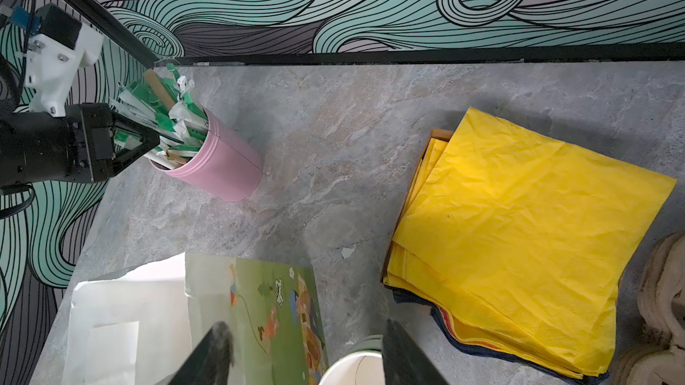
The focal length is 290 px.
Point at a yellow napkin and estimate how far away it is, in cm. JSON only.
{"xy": [527, 231], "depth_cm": 33.0}
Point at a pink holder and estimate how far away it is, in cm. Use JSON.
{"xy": [223, 169], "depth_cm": 44.1}
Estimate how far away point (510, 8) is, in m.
0.408
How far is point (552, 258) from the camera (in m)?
0.314
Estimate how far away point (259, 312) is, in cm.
26.9
